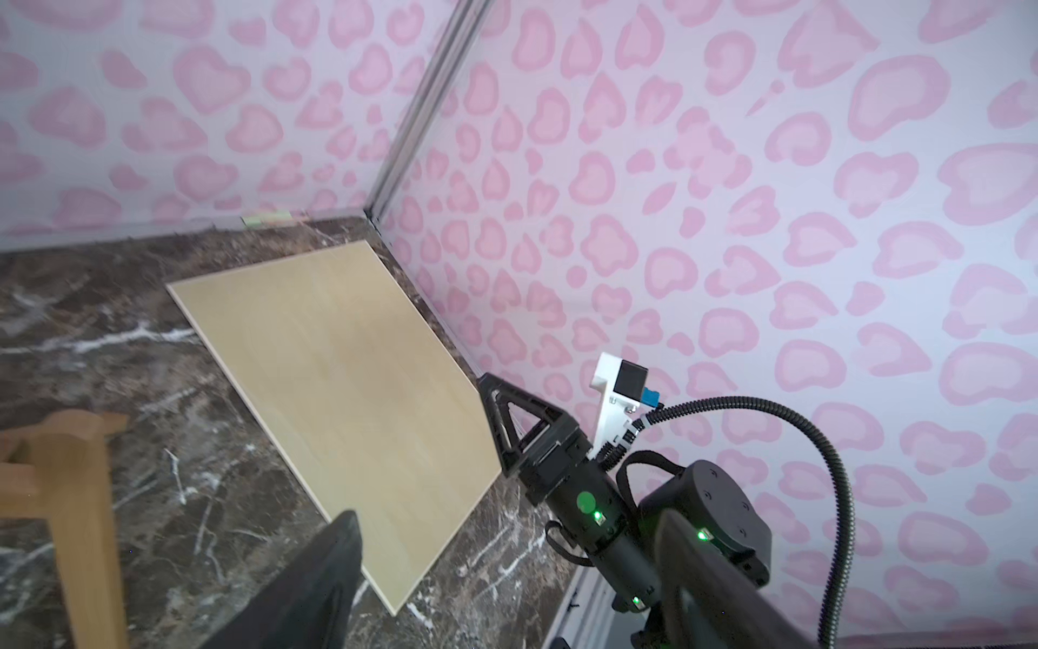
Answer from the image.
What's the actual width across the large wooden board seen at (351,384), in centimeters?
28.1

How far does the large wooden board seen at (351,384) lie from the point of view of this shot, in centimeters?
50.9

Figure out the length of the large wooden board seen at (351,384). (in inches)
17.6

